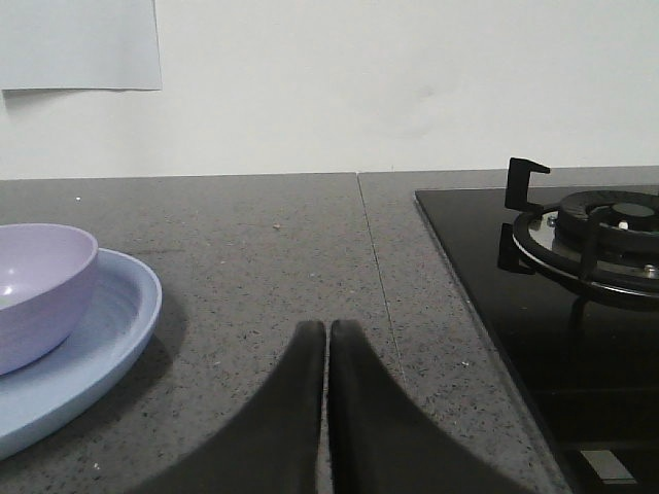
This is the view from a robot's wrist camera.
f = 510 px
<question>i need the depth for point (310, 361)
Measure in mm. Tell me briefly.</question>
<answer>I'd say 94 millimetres.</answer>
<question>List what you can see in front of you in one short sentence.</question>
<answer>I can see a purple bowl on a light blue plate, a speckled grey counter, a black stove with a burner, a white wall and dark gripper fingers.</answer>
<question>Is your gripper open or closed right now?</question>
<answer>The gripper looks closed, with its two dark fingers together.</answer>
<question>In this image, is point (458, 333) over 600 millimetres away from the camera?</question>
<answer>No.</answer>
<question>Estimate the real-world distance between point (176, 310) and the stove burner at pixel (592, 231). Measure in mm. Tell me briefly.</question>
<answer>About 302 millimetres apart.</answer>
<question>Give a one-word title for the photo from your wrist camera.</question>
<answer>Countertop</answer>
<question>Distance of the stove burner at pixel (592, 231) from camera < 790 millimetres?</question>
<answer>Yes.</answer>
